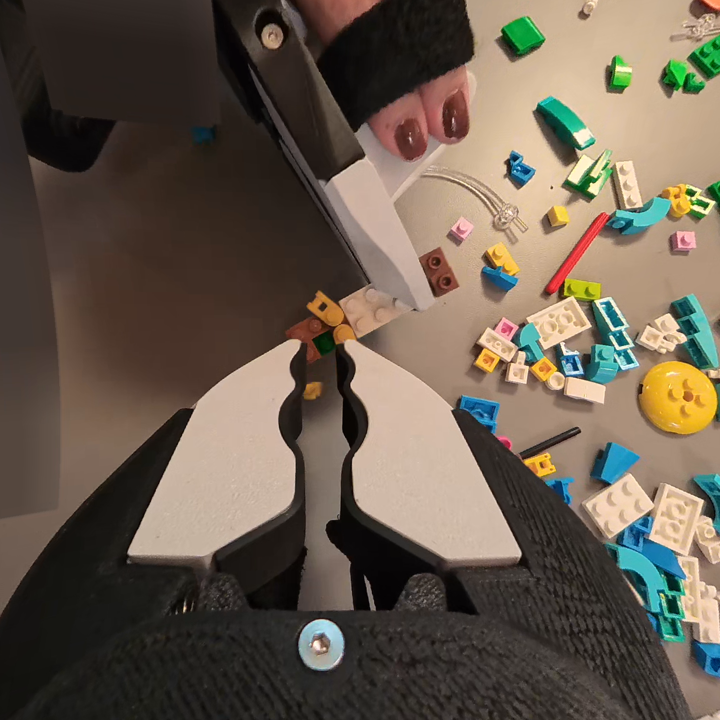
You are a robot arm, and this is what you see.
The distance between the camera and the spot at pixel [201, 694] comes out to 4.2 cm.
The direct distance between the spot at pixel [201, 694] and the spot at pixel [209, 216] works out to 18.8 cm.
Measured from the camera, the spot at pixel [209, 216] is 18.7 cm away.
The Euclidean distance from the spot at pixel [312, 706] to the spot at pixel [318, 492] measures 12.8 cm.
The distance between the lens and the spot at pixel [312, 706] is 4.3 cm.
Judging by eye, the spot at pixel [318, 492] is 16.8 cm from the camera.
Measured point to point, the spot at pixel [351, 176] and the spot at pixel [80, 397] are 15.0 cm apart.
